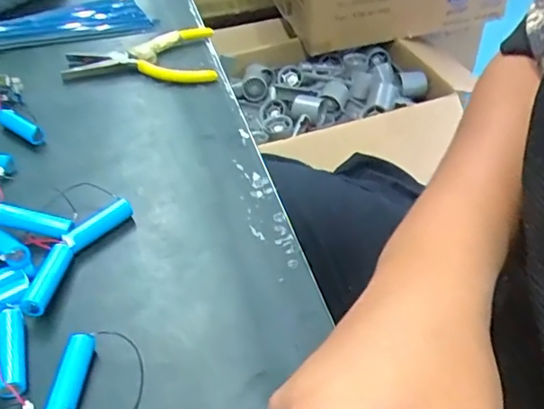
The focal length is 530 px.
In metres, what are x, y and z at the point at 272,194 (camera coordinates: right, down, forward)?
(0.000, -0.008, 0.393)

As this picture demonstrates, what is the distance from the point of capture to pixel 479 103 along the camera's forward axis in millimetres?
350

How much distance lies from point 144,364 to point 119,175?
6.74 inches

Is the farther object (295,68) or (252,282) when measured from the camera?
(295,68)

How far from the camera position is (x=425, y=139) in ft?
3.573

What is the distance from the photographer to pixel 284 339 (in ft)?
0.989

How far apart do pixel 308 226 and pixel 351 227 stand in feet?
0.119

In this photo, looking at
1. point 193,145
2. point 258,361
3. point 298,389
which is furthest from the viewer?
point 193,145

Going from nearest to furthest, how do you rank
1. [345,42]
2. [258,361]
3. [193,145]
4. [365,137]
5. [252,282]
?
1. [258,361]
2. [252,282]
3. [193,145]
4. [365,137]
5. [345,42]

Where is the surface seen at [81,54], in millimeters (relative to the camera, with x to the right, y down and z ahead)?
(-197, -155, 552)

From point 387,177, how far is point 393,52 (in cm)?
83.8

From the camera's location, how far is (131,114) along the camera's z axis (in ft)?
1.556

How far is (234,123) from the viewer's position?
0.456 m

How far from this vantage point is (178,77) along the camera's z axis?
51.1cm

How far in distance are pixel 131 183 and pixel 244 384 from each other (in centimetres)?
18.5

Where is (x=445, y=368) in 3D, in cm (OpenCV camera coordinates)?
(6.4, 6.0, 19.7)

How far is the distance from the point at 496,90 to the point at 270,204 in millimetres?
168

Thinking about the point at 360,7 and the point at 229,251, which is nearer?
the point at 229,251

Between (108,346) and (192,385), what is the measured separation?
0.171 feet

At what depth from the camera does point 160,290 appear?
0.327 meters

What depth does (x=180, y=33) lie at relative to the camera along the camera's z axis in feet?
1.848

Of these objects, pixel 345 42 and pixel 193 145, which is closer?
pixel 193 145

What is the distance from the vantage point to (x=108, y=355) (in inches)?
11.52
